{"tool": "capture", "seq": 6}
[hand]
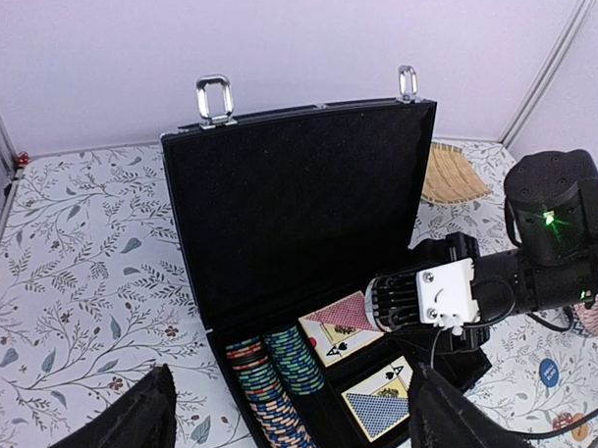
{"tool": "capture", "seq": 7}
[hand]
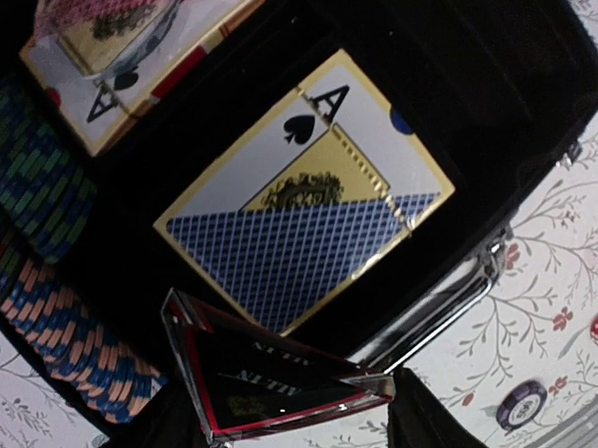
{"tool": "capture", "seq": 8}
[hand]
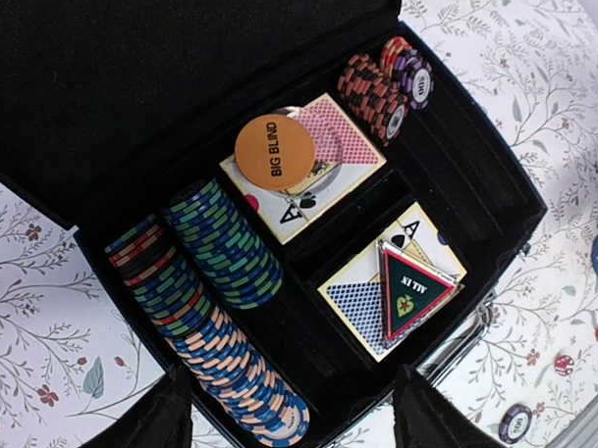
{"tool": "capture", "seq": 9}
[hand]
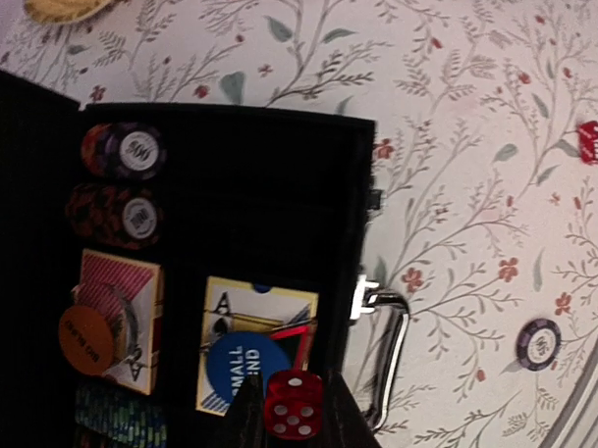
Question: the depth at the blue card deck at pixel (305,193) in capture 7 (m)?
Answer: 0.111m

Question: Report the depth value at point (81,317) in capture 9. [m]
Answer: 0.182m

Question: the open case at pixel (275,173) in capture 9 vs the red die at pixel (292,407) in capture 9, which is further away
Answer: the open case

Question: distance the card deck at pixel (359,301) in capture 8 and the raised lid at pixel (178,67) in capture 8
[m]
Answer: 0.175m

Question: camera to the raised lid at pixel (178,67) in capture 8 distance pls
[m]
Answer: 0.162m

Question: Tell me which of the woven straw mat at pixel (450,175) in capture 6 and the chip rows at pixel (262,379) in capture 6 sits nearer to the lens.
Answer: the chip rows

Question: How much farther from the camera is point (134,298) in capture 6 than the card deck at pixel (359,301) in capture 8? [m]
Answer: 0.164m

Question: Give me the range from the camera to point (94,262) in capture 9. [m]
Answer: 0.197m

